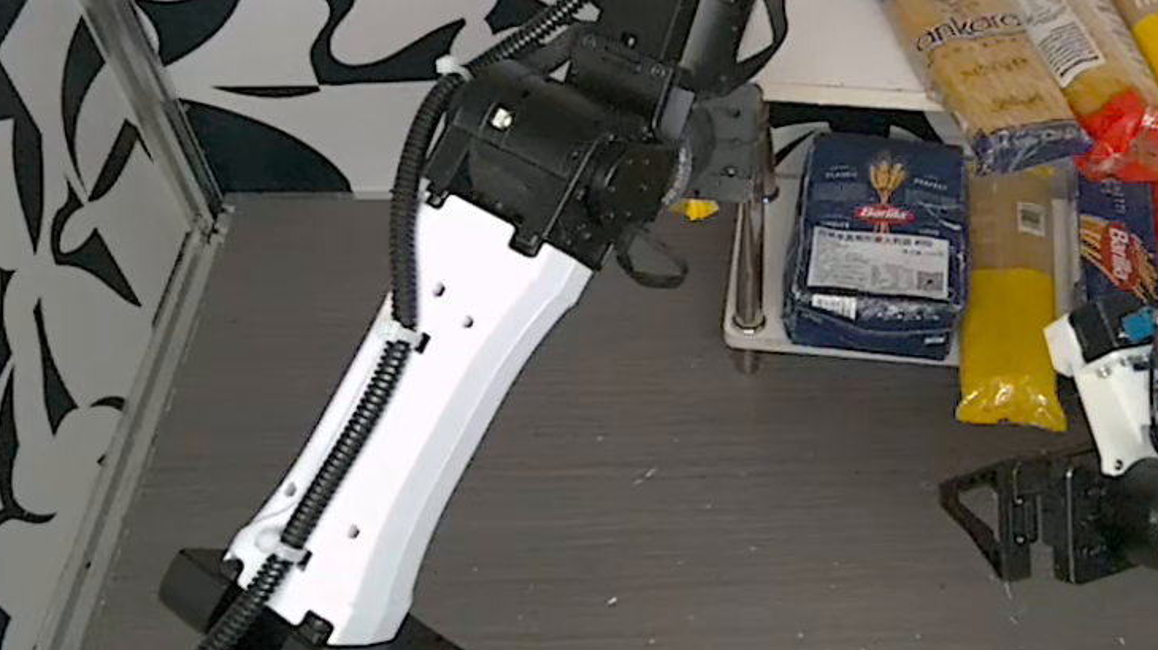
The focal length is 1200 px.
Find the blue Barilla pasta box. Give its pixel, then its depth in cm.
(878, 259), 101.7 cm
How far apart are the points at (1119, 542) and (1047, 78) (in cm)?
31.9
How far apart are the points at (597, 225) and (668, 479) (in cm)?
55.8
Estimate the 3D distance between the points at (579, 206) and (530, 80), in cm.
5.7
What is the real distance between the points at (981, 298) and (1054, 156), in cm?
28.9
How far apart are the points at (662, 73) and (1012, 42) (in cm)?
37.4
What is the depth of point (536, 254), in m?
0.472
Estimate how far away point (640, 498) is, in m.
1.017
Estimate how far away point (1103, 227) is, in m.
1.069
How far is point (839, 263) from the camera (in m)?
1.006
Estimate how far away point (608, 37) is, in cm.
52.3
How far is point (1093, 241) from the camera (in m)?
1.064
